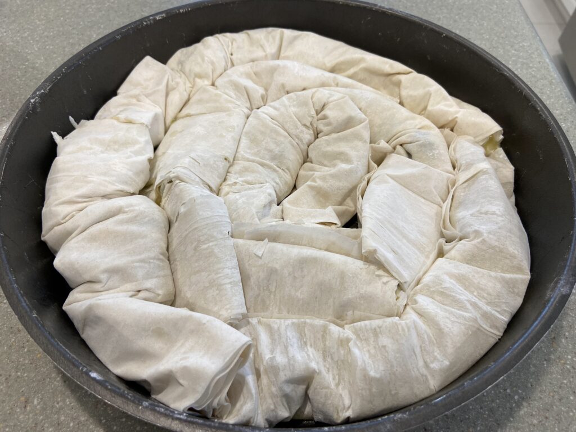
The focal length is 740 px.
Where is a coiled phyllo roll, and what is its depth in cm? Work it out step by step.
Location: (278, 232)
Edges: (43, 211), (526, 253)
Apparent size = √((526 − 43)² + (253 − 211)²) = 485 px
Physical size ≈ 26.0 cm
Distance = focal length × physical size / apparent size = 740 × 26.0 / 485 = 39.7 cm
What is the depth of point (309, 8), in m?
0.513
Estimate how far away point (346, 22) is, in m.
0.512
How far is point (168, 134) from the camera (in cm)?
46.1
